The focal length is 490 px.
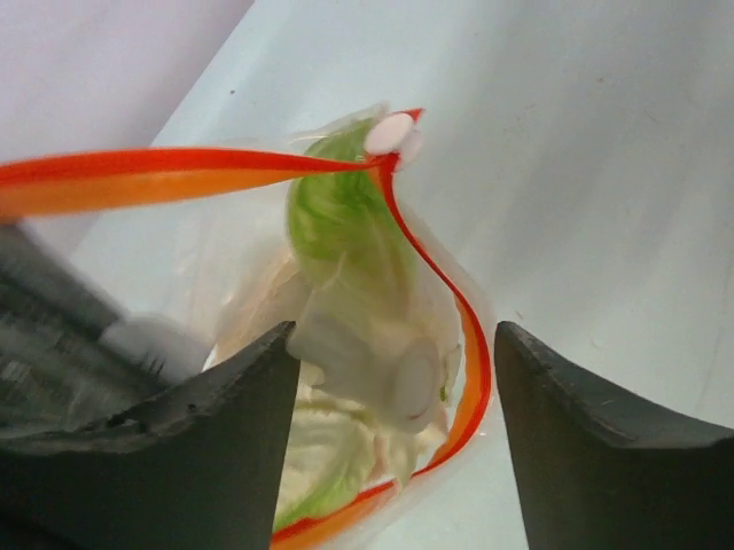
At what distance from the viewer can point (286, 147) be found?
53.5cm

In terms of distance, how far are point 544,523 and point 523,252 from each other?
0.281 metres

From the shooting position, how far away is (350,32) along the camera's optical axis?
57.6cm

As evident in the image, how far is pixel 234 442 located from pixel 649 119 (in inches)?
15.20

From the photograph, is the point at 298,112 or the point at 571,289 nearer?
the point at 571,289

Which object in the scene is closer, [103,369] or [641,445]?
[641,445]

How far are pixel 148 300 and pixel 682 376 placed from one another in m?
0.491

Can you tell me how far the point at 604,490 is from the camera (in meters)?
0.069

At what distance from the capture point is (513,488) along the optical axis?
297mm

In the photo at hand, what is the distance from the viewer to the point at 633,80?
378mm

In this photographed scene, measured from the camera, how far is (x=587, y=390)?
0.296ft

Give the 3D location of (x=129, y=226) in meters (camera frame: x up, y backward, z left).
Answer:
(0.059, -0.612, 0.286)

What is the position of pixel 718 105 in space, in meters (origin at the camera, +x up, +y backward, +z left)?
(0.122, -0.337, -0.253)

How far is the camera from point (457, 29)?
0.496 meters

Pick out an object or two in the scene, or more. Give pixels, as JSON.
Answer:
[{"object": "zipper", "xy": [138, 170]}, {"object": "food", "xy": [350, 229]}]

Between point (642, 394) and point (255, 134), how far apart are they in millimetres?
473

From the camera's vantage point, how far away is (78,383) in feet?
0.300

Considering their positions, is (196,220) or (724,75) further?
(196,220)
